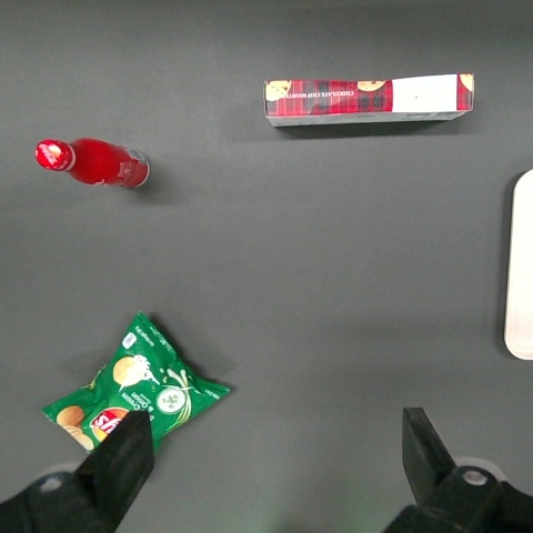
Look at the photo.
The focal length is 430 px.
From the tips of the fingers, how far is it to the red bottle in centimeters? A rough figure will do.
=> 37 centimetres in a straight line.
wrist view, how much up or down to line the jaws with the red cookie box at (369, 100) in centimeters? A rough figure will do.
=> Just 19 centimetres up.
Quick one: lateral offset from the jaws to the red cookie box in centimeters? A rough figure will do.
=> 9 centimetres to the right, approximately.
